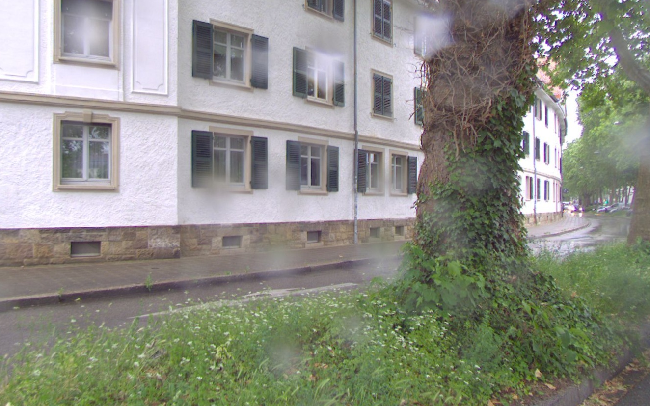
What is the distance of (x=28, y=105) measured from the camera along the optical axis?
1063cm

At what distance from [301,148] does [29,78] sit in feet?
26.7

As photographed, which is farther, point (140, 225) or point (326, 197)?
point (326, 197)

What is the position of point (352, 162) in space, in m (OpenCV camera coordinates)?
(0.96, -1.40, 17.88)

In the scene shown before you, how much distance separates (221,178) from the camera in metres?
14.3

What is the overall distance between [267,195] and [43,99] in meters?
6.63

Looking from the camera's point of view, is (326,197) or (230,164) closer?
(230,164)

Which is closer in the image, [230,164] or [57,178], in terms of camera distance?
[57,178]

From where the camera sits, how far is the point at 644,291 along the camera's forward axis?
611 cm

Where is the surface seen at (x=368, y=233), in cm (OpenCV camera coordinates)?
(159, 109, 1848)

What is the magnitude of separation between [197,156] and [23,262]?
496 cm

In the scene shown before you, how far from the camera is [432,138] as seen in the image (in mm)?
5214

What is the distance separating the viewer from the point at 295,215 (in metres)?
15.7

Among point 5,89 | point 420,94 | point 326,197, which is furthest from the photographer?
point 326,197

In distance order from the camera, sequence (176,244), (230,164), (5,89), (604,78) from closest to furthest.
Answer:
1. (5,89)
2. (176,244)
3. (230,164)
4. (604,78)

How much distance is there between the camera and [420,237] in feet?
16.8

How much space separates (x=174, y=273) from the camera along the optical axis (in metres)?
10.1

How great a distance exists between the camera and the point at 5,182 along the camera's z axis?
1042cm

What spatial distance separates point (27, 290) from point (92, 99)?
5203 mm

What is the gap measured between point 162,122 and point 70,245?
3712mm

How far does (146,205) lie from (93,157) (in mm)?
1805

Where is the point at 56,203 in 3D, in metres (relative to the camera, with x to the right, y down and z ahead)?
(-6.39, 0.02, 10.99)

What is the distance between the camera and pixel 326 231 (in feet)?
54.8
